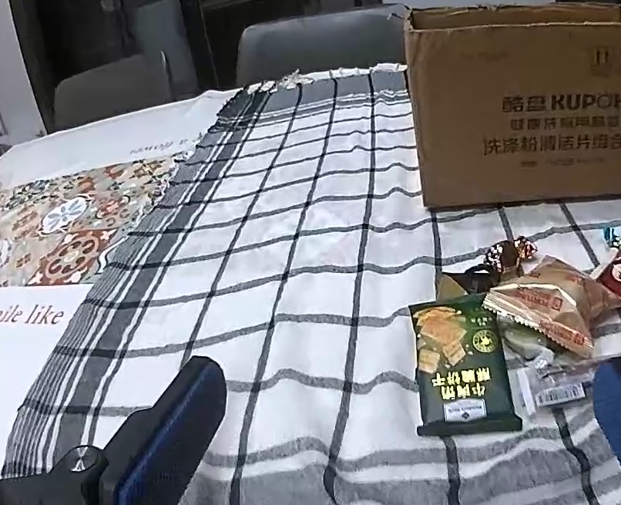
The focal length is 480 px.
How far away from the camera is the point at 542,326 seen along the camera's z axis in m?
0.23

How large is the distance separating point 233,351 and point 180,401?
220mm

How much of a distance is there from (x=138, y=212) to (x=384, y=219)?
29.1cm

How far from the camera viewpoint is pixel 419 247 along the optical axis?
1.157ft

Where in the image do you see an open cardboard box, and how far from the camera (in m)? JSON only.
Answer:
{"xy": [549, 110], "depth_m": 0.309}

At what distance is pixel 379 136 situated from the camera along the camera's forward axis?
541 mm

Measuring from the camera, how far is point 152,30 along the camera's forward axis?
66.71 inches

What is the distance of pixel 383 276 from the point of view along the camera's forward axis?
33.5cm

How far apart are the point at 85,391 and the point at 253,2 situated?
353.8 cm

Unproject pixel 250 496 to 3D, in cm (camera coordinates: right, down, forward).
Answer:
(-3.6, 12.3, 22.0)

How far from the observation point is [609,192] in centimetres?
33.7

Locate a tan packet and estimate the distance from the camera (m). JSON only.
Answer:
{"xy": [549, 307], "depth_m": 0.235}

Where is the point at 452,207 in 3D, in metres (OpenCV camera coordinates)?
(0.119, -0.038, 0.383)

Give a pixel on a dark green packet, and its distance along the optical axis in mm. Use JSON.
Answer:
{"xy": [464, 361], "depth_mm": 234}

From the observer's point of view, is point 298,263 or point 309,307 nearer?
point 309,307

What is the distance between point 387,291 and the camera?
32.2cm

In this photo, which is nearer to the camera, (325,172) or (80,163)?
(325,172)

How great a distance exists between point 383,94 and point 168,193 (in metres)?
0.34

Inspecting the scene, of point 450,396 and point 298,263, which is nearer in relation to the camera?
point 450,396

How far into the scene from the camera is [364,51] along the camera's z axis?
0.85m
